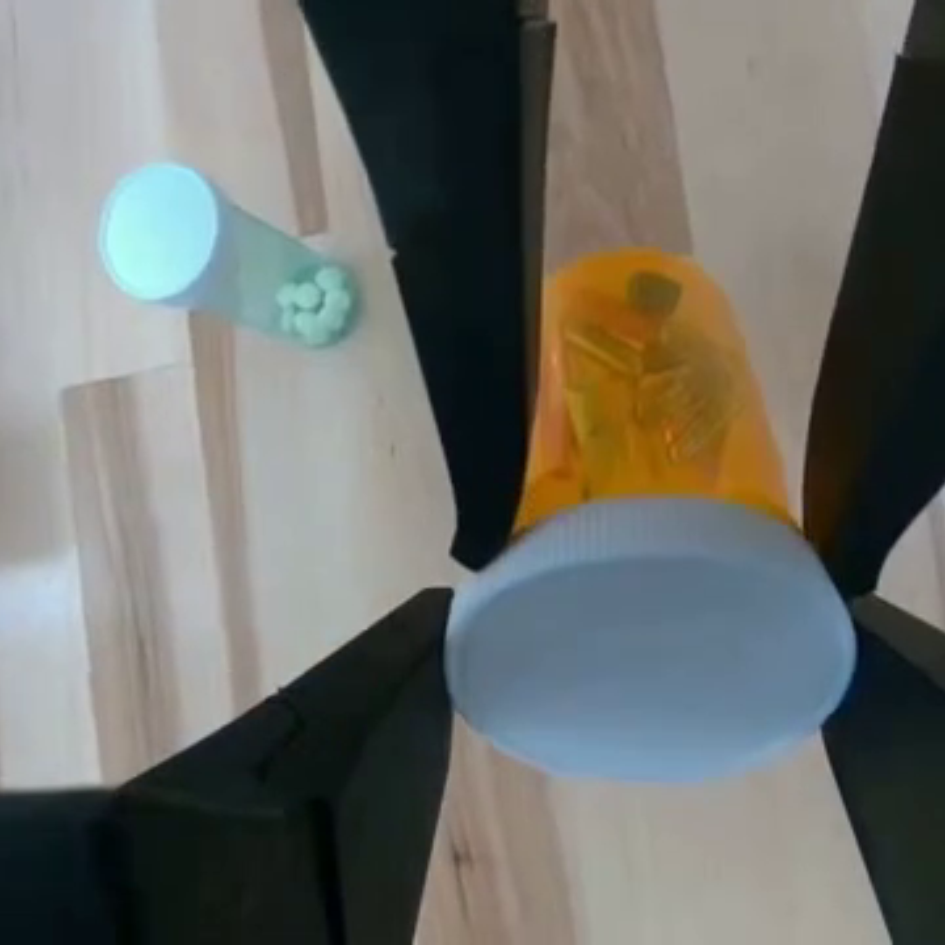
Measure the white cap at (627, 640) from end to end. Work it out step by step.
Actual span ≈ 4.3 cm
Endpoints: (447, 640), (854, 640)
Span in pixels = 854 - 447 = 407 px
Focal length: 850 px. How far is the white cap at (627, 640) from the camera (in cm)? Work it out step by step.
Depth = focal length · actual span / span in pixels = 850 · 4.3 / 407 = 9.0 cm
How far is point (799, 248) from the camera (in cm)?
19.1
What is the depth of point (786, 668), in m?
0.091
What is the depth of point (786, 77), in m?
0.194
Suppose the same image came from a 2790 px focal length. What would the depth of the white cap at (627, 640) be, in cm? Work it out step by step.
Depth = focal length · actual span / span in pixels = 2790 · 4.3 / 407 = 29.5 cm
